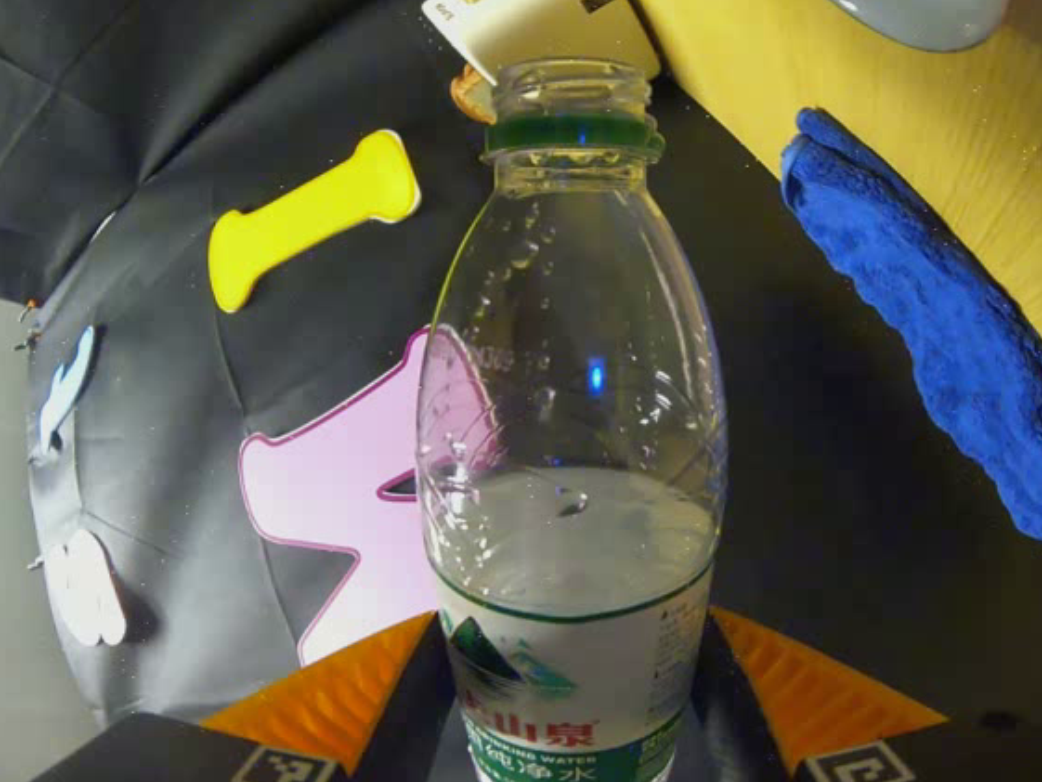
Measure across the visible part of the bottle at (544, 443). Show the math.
Real size ~ 5.5 cm
Opposite edges: (418, 443), (725, 443)
Size in pixels = 725 - 418 = 307 px
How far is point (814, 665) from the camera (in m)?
0.100
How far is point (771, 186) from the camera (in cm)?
42.7
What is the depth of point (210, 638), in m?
0.494
